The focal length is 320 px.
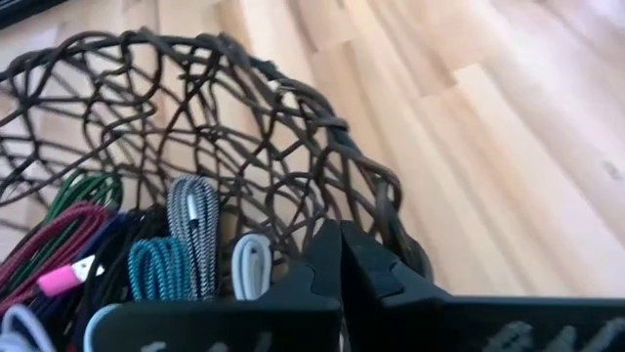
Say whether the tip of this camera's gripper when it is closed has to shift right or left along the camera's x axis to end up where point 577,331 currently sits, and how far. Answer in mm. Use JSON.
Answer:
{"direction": "right", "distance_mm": 19}

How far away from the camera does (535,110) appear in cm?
21.7

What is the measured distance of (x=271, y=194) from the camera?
22.5 cm

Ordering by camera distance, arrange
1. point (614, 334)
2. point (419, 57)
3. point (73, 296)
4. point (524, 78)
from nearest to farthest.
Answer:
point (614, 334) < point (73, 296) < point (524, 78) < point (419, 57)

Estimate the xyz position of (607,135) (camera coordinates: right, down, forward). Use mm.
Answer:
(190, -27, 200)

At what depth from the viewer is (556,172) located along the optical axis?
0.648ft

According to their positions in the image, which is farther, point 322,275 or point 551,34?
point 551,34

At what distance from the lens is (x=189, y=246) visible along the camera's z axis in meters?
0.19

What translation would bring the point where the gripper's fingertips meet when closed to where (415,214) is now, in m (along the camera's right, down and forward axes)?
(0.058, 0.005, 0.096)

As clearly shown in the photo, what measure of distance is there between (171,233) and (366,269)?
16.2 cm

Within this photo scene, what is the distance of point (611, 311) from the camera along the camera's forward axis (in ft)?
0.11

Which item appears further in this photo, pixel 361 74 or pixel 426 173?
pixel 361 74

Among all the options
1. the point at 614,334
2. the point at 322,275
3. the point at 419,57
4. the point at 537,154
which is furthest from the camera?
the point at 419,57

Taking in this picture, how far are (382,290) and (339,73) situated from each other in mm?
233

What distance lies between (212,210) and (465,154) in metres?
0.17

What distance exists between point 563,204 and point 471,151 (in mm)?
61

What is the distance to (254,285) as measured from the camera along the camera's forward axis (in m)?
0.18

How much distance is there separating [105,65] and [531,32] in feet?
1.32

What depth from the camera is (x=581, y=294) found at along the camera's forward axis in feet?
0.55

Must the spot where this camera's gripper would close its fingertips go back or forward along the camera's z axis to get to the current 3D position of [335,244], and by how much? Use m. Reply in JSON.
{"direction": "back", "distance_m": 0.025}

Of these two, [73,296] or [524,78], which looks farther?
[524,78]

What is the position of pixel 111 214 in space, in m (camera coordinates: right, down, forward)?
(-0.123, 0.023, 0.196)

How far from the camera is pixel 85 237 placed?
18.7 centimetres

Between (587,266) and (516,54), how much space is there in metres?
0.16

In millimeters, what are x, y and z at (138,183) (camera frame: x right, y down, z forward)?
(-138, 4, 254)

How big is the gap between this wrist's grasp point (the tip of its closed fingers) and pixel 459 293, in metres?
0.12

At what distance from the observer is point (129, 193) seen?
0.26m
